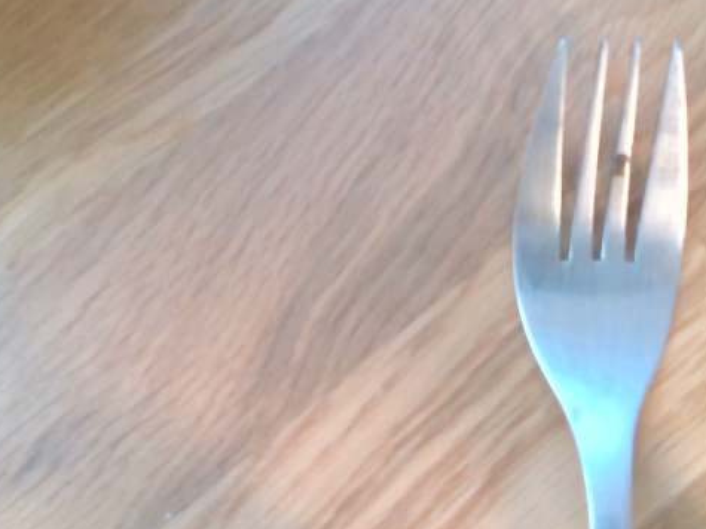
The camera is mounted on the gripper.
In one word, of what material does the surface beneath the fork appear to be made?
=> Wood
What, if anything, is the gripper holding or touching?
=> No gripper is visible in the photo, and nothing is seen being held or touched by one.
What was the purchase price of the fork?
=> The purchase price of the fork cannot be determined from the photo.
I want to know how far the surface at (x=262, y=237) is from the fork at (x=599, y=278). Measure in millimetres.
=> 57
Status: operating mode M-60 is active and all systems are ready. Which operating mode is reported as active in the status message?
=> The active operating mode is M-60.
